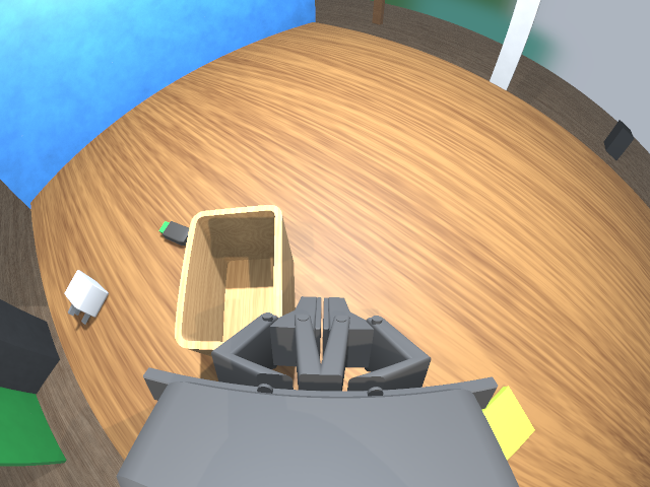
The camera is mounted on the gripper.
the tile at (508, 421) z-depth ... 19 cm.
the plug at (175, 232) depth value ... 29 cm.
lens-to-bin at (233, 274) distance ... 27 cm.
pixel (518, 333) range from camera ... 24 cm.
